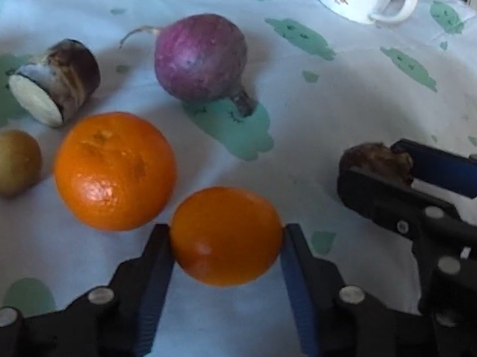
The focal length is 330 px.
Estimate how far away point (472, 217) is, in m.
0.167
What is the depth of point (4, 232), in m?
0.112
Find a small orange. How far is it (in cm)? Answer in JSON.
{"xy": [226, 236], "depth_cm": 10.1}
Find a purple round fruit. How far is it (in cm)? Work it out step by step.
Pixel: (201, 64)
Edge pixels: (154, 73), (246, 62)
Size in pixels = sqrt((246 - 154)^2 + (73 - 62)^2) = 93 px
Physical size: about 4.7 cm
Depth = focal length * physical size / size in pixels = 330 * 4.7 / 93 = 16.7 cm
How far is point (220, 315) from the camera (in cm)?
11.1
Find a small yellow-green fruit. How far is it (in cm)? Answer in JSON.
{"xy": [12, 162], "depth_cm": 11.3}
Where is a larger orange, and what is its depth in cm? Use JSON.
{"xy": [115, 171], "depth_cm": 10.6}
